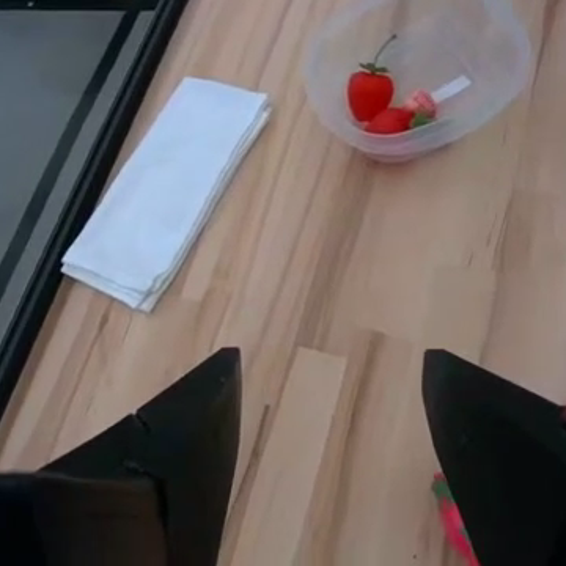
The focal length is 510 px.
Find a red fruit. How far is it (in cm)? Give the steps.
Pixel: (393, 123)
Edge pixels: (371, 121), (411, 121)
Span in the image = 411 − 371 = 40 px
Real span ≈ 3.2 cm
Distance = focal length × real span / span in the image = 510 × 3.2 / 40 = 40.8 cm
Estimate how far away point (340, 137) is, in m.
0.419
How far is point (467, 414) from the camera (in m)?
0.086
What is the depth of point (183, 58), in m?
0.556
